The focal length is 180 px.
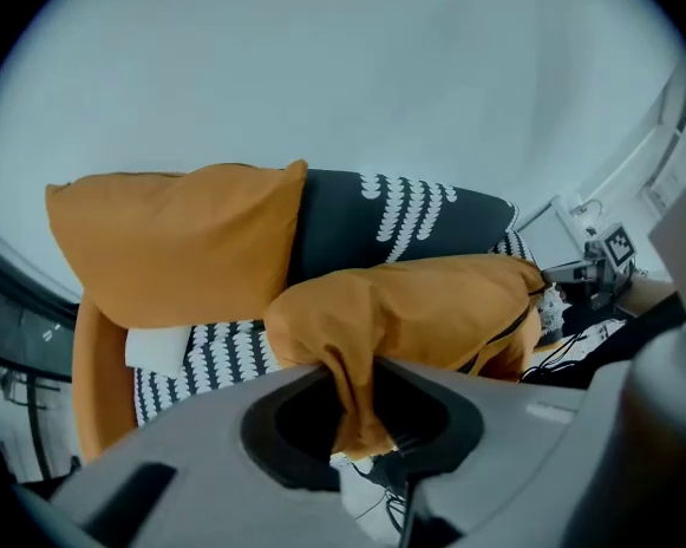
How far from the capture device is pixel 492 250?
69.7cm

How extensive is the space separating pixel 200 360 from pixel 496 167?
1.028 meters

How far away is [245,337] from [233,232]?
302mm

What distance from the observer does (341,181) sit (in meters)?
0.360

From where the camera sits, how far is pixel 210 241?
0.720 ft

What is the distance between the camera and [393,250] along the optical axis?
0.530 m

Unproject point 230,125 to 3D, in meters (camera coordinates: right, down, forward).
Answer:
(-0.202, -0.264, 0.234)

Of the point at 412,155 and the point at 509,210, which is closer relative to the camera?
the point at 412,155

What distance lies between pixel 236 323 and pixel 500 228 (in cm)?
102.5

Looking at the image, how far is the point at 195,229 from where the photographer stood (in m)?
0.199

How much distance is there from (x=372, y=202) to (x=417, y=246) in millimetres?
234

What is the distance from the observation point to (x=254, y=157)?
0.304 meters

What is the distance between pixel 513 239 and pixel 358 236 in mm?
773

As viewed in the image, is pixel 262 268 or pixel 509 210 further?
pixel 509 210

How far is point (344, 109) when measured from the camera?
0.847 ft

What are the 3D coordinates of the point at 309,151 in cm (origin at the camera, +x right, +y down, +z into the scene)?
(-7.0, -25.3, 32.4)

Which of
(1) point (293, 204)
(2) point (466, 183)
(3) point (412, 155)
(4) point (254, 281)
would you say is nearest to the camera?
(1) point (293, 204)

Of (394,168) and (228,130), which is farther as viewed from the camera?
(394,168)

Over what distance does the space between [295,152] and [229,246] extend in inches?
9.15

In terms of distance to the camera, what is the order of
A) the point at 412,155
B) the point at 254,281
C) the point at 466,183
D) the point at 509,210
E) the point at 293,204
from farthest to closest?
1. the point at 509,210
2. the point at 466,183
3. the point at 412,155
4. the point at 254,281
5. the point at 293,204

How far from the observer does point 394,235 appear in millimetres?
484

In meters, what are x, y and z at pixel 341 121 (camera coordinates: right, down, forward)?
(-0.004, -0.292, 0.279)

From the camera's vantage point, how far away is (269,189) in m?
0.227
